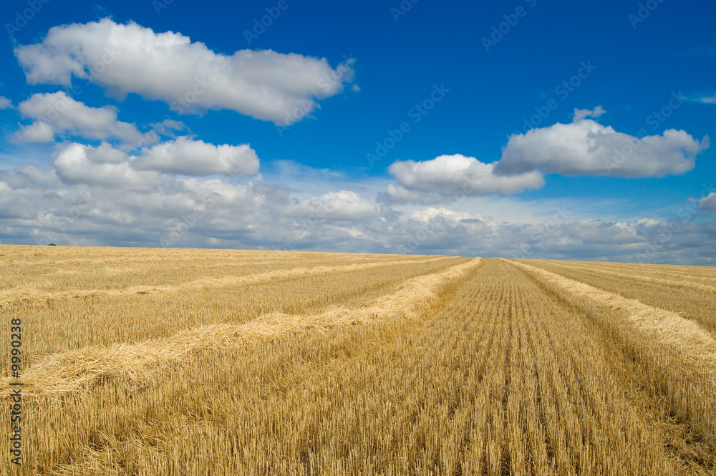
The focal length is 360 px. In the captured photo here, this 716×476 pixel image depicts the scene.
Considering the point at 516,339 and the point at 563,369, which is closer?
the point at 563,369

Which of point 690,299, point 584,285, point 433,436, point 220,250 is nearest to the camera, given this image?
point 433,436

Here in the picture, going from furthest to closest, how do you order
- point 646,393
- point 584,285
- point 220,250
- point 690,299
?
1. point 220,250
2. point 584,285
3. point 690,299
4. point 646,393

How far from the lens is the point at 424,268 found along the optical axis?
36.1 meters

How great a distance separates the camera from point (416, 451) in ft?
12.0

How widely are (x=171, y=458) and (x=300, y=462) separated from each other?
47.8 inches

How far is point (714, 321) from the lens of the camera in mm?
11266

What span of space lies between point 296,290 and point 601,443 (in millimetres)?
13576

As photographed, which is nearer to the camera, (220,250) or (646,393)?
(646,393)

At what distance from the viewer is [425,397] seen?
504cm

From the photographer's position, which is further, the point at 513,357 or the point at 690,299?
the point at 690,299

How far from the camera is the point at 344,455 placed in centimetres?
359

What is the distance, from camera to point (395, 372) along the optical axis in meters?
5.88

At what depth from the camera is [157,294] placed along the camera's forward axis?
13.8 meters

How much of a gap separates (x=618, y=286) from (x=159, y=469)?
26.1 metres

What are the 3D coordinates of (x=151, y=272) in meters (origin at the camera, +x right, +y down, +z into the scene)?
(-13.02, 2.17, 22.39)

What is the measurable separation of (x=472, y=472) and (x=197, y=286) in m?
15.4

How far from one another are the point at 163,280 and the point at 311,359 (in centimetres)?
1466

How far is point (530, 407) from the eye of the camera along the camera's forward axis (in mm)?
4719

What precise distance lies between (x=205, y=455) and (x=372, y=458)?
161 centimetres

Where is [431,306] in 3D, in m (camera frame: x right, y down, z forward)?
(2.68, 2.51, 12.98)

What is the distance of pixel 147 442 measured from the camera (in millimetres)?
3852

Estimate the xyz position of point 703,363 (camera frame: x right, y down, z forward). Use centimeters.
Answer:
(647, 236, 665)
